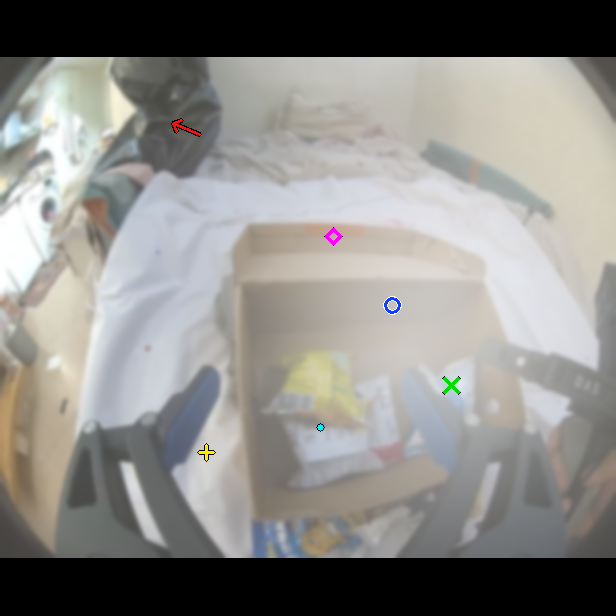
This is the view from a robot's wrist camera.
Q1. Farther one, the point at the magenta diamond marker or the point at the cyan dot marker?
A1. point at the magenta diamond marker

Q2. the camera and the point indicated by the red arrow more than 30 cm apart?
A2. yes

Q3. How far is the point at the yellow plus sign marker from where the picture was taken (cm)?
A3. 20

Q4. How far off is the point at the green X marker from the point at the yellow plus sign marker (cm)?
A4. 28

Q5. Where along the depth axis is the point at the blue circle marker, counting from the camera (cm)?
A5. 25

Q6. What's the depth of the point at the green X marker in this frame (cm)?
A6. 22

